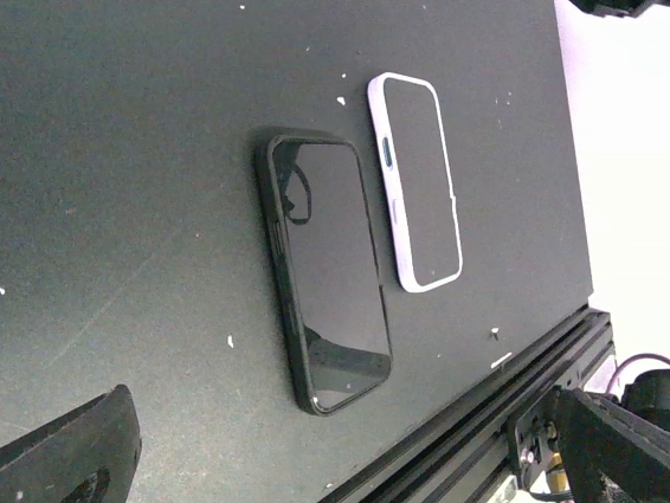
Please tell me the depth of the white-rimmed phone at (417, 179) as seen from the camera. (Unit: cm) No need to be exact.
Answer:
Estimated at 33 cm.
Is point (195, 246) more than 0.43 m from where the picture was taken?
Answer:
No.
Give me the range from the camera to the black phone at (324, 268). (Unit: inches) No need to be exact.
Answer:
Close to 10 in.
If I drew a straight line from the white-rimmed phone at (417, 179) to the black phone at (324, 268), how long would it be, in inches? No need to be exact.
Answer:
Looks like 4 in.
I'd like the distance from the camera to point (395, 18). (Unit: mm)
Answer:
Depth: 350 mm.
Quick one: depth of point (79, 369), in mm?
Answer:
That's 174 mm.
